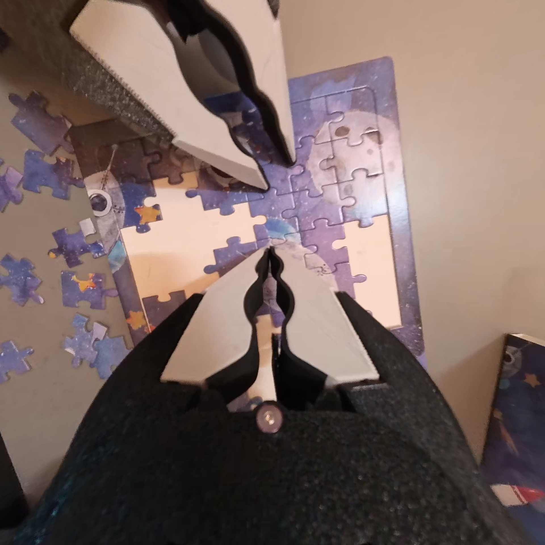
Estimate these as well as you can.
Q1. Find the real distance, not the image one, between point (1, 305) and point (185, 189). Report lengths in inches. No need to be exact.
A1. Approx. 7in

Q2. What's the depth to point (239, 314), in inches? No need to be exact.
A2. Approx. 3in

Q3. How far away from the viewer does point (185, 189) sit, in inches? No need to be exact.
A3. Approx. 6in

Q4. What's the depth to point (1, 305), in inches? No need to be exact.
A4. Approx. 7in

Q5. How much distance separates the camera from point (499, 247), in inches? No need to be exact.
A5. Approx. 6in

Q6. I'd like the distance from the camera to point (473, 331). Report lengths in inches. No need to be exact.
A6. Approx. 7in

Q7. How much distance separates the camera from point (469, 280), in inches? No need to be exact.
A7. Approx. 6in

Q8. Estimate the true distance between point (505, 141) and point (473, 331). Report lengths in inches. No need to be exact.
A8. Approx. 5in

